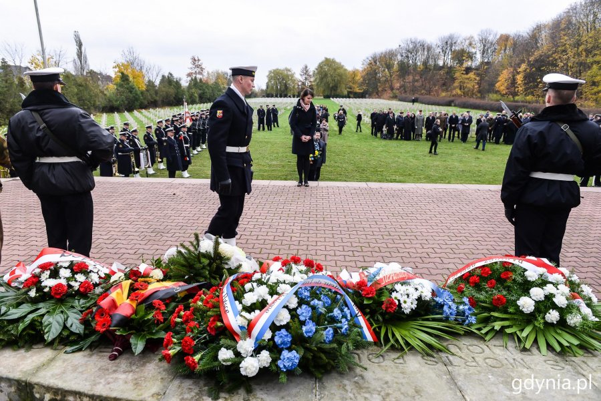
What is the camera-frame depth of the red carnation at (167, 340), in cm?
217.2
